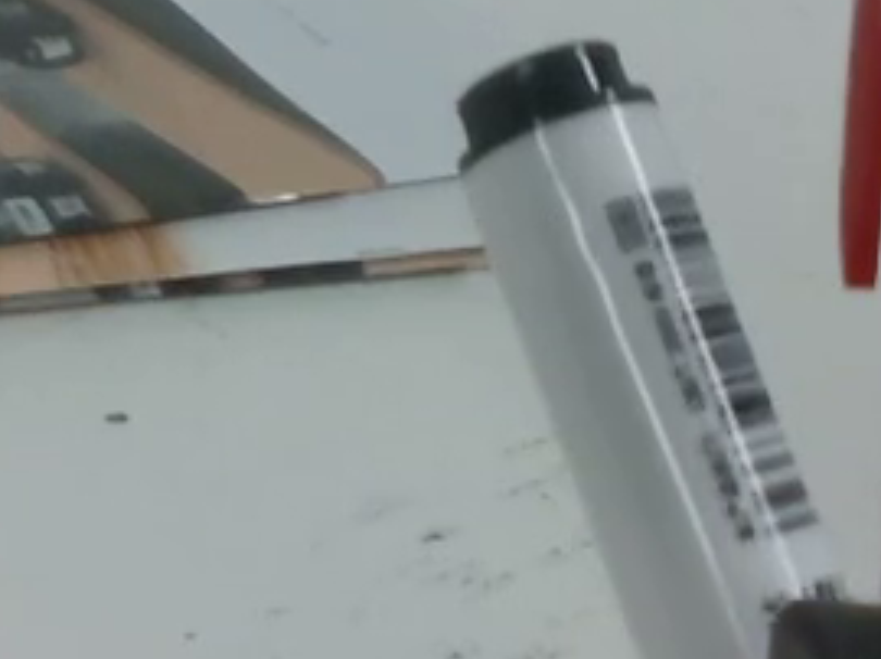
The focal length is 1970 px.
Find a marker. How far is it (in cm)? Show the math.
Location: (709, 539)
Edge pixels: (578, 487), (773, 413)
Span in the image = √((773 - 578)² + (487 - 413)²) = 209 px
True span ≈ 1.6 cm
Depth = focal length · true span / span in the image = 1970 · 1.6 / 209 = 15.1 cm
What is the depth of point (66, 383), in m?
0.407
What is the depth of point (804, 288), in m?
0.463
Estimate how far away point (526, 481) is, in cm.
38.6
